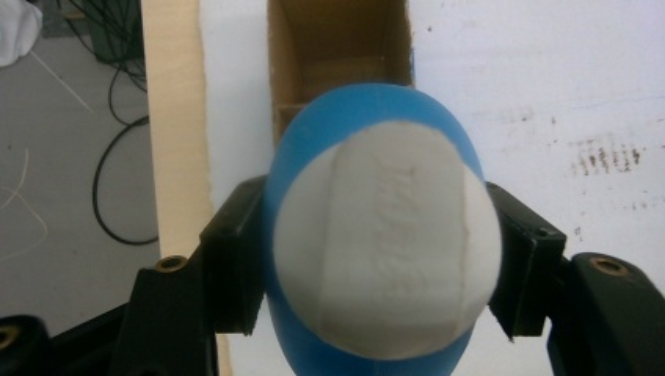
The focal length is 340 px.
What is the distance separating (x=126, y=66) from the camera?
1.132m

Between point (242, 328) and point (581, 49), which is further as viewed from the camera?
point (581, 49)

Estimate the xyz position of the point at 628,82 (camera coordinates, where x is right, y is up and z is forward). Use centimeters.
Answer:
(32.8, 11.7, 37.2)

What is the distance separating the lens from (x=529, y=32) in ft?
1.258

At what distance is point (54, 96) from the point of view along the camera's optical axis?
1.157m

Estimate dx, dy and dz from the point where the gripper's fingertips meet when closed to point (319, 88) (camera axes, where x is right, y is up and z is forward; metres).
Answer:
(-0.025, 0.122, 0.281)

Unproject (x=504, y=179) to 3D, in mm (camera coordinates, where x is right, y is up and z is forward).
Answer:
(194, 9, 380)

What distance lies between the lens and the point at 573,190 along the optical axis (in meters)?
0.373

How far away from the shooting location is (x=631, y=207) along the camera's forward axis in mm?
367

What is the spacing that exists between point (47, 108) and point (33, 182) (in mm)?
258

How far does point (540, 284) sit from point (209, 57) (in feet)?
1.433

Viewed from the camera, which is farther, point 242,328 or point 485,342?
point 485,342

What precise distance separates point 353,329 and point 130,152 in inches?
49.63

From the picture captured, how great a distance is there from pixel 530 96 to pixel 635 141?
12.2 cm

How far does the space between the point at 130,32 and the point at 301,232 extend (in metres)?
1.328

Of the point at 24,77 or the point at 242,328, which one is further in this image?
the point at 24,77

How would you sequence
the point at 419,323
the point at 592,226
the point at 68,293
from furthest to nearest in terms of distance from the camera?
the point at 68,293 → the point at 592,226 → the point at 419,323

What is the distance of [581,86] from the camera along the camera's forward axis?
1.235 feet

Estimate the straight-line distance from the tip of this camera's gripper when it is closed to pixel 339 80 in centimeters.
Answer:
30.8

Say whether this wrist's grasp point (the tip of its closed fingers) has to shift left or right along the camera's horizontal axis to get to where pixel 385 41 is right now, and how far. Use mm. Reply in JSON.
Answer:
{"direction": "right", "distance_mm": 44}

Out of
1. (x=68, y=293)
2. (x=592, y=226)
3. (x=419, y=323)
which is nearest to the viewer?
(x=419, y=323)

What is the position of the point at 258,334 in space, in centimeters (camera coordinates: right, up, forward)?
(-8.6, -17.3, 39.9)

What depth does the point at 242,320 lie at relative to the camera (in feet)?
0.260

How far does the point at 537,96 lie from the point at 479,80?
0.066 m

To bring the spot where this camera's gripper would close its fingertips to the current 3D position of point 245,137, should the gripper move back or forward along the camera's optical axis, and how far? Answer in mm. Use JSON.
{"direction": "forward", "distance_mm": 298}

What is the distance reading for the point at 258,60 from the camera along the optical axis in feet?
1.352

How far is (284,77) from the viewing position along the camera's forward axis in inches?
10.99
